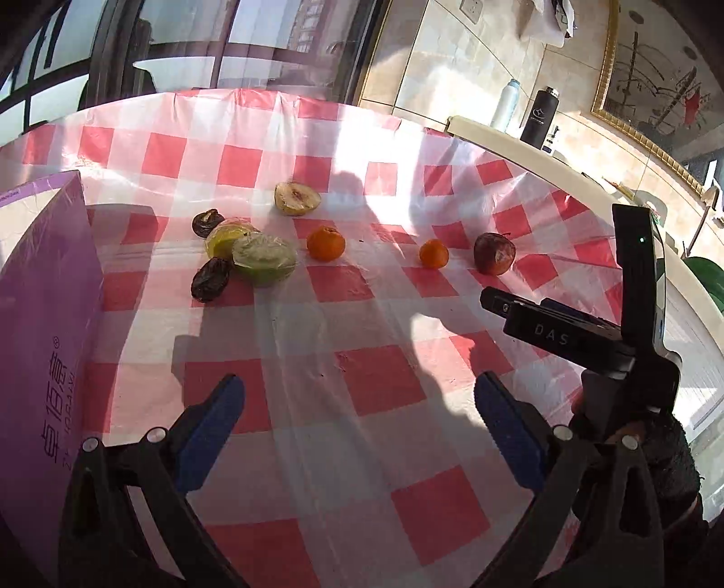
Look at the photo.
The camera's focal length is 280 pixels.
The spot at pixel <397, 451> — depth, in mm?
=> roughly 160 mm
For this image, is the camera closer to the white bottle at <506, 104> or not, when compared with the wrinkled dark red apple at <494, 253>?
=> no
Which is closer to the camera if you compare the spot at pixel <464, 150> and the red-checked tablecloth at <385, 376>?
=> the red-checked tablecloth at <385, 376>
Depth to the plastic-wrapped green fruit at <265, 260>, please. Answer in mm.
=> roughly 221 mm
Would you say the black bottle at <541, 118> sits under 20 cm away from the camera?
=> no
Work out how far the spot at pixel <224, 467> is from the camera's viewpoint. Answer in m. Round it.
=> roughly 0.12 m
